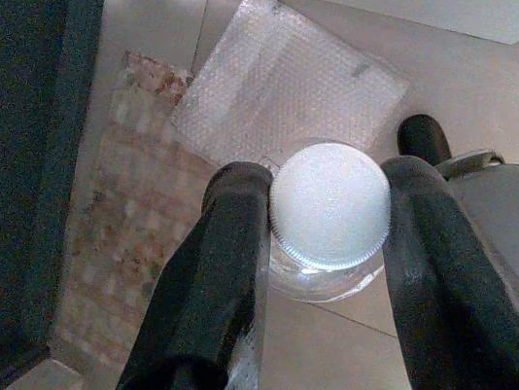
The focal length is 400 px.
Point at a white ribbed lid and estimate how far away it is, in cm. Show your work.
Pixel: (329, 191)
Edge pixels: (329, 143), (329, 269)
Span in the image = 269 - 143 = 126 px
Real span ~ 2.8 cm
Distance = focal length * real span / span in the image = 400 * 2.8 / 126 = 8.9 cm
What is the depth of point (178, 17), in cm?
69.0
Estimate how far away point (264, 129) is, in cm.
65.6
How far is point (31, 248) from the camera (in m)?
0.801
